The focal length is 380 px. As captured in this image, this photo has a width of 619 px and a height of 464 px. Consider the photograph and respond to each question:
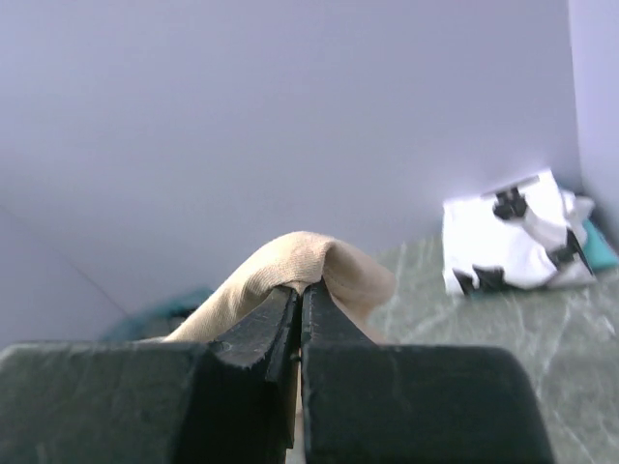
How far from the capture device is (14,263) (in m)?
0.87

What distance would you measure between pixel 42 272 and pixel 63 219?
5.98 inches

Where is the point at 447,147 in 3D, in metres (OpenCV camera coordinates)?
(0.243, -0.156, 0.710)

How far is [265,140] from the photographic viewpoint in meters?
0.73

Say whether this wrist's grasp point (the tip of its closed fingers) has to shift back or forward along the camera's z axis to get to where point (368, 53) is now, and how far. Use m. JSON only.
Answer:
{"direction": "forward", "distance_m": 0.467}

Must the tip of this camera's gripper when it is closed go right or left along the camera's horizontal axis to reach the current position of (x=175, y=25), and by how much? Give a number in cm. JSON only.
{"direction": "left", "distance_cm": 22.5}

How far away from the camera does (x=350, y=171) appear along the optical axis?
0.76 m

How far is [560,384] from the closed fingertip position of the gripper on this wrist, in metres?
0.53

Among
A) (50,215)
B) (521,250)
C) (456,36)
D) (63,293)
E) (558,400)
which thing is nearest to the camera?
(558,400)

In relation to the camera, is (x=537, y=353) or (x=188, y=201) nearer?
(x=537, y=353)

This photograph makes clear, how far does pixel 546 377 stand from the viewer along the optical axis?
522 mm

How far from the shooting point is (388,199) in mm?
790

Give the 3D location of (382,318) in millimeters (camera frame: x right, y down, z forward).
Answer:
(124, 168, 724)

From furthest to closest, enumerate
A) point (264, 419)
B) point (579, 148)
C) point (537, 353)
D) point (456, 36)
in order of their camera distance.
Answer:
point (579, 148) > point (456, 36) > point (537, 353) > point (264, 419)

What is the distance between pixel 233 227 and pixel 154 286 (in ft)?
1.09

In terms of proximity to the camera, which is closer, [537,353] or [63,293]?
[537,353]

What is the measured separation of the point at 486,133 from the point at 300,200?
38.1 centimetres

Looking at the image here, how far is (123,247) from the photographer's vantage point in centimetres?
93.6

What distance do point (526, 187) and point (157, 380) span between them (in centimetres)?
79.5

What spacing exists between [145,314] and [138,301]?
114mm

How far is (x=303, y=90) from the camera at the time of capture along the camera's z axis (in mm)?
662

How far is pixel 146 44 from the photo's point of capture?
2.065 feet

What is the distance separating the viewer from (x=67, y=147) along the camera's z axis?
0.77m

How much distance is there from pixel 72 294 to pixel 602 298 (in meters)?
1.15

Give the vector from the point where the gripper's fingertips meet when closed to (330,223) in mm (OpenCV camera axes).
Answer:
(33, -33, 692)

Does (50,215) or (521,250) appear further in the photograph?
(50,215)

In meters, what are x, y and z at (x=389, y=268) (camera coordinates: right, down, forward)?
(0.154, 0.081, 0.818)
